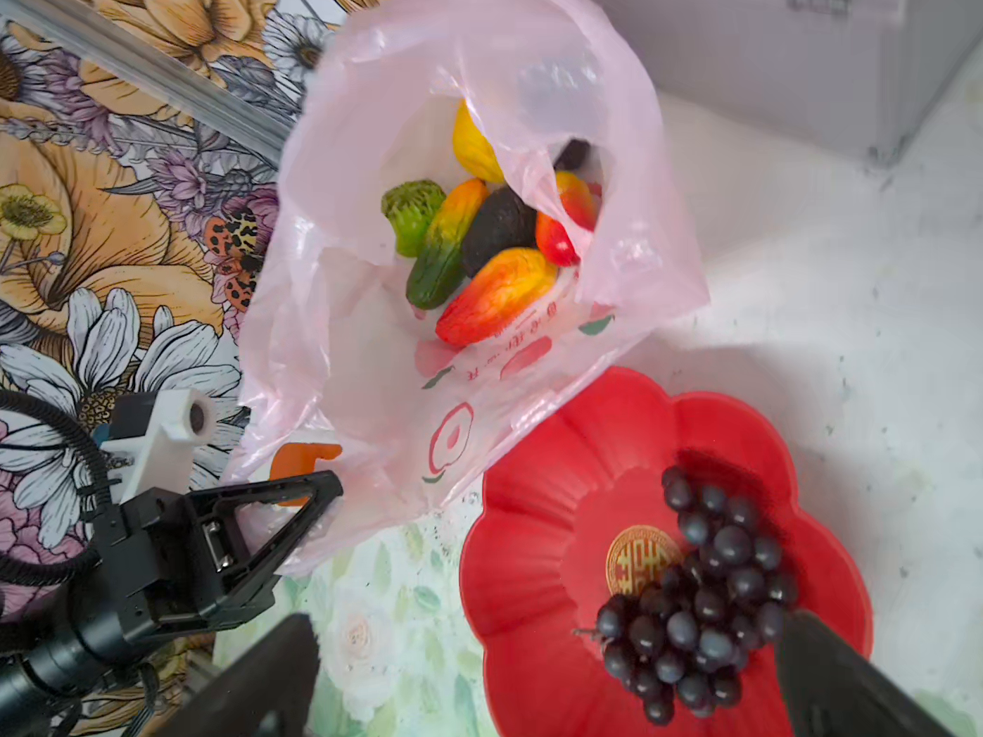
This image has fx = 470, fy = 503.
- Pulling the silver case near (727, 11) to centre it in the picture: is the leading edge its left or right side?
1) right
2) left
- 2)
- If the grapes near (704, 600) and the mango near (496, 293) were slid sideways until both sat on one line of sight from the camera, which would block the view of the other, the grapes near (704, 600) or the mango near (496, 293)?
1) the mango
2) the grapes
- 2)
- Camera's-eye view: which sideways move, left or right, would carry the gripper clear of the grapes near (704, 600)?
1) right
2) left
- 2)
